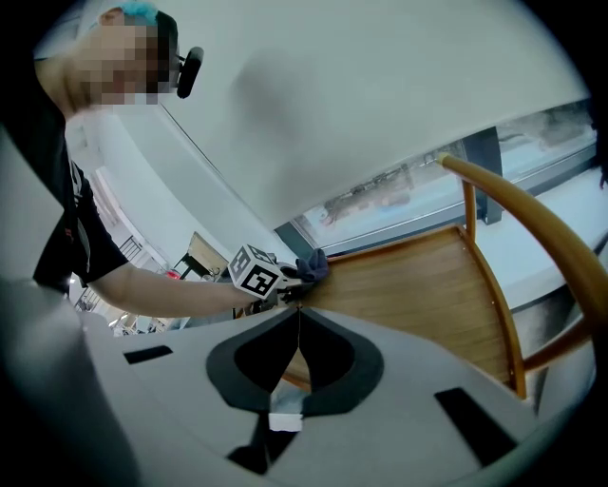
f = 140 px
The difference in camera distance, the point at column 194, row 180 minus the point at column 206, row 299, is 29 cm.
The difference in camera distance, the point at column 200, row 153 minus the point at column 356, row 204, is -31 cm.
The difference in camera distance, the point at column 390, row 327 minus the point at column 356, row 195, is -63 cm.
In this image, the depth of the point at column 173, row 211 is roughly 54 cm.
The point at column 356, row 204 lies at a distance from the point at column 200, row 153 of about 89 cm.
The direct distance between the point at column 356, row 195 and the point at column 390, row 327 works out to 77 cm.
